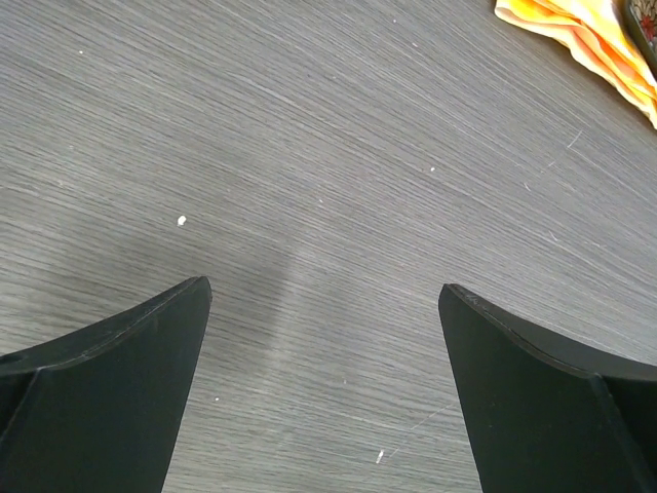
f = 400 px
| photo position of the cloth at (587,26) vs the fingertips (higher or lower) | higher |
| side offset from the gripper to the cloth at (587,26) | right: 220mm |
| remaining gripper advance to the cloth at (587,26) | 278mm |
